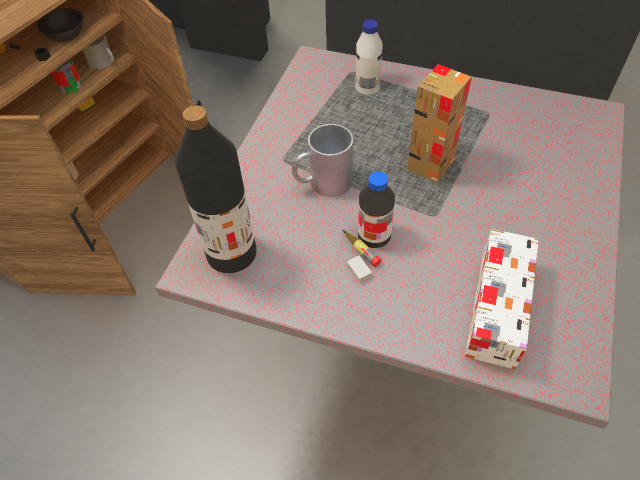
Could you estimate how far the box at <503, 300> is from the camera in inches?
33.2 inches

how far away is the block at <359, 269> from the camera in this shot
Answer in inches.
37.4 inches

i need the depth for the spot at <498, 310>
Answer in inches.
32.8 inches

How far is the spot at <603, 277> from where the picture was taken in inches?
37.1 inches

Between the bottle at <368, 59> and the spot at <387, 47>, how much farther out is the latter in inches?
14.2 inches

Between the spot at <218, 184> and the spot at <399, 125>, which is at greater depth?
the spot at <399, 125>

